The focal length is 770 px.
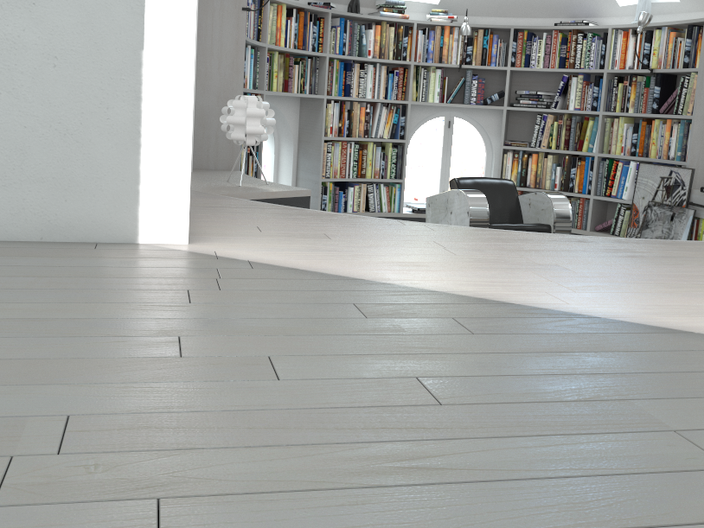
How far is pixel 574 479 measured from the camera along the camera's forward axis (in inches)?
42.8

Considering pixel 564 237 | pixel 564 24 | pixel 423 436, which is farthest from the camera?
pixel 564 24

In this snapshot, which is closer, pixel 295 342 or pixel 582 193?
pixel 295 342

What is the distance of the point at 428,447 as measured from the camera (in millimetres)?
1151

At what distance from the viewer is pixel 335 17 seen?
23.6 ft

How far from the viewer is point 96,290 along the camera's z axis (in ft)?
6.20

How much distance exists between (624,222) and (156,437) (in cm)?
648

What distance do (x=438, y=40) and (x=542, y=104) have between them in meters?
1.17

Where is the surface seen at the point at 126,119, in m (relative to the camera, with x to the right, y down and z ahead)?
(-0.73, -0.47, 2.43)

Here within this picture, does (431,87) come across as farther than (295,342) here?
Yes

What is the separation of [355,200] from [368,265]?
16.7 feet

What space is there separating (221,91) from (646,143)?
3796 mm

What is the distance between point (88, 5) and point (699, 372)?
1982 millimetres

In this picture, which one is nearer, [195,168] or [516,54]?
[195,168]

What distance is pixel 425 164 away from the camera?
110 ft

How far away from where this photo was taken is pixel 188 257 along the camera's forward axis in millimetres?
2349

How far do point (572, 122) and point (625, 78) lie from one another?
0.62 meters

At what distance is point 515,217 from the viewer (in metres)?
5.84

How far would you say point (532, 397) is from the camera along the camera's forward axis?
1384 millimetres

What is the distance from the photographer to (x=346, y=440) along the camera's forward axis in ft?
3.78

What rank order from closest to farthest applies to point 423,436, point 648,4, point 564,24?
point 423,436
point 648,4
point 564,24

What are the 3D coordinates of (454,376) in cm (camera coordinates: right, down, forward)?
(19, 21, 146)

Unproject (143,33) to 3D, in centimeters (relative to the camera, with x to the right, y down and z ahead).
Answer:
(-67, -74, 239)
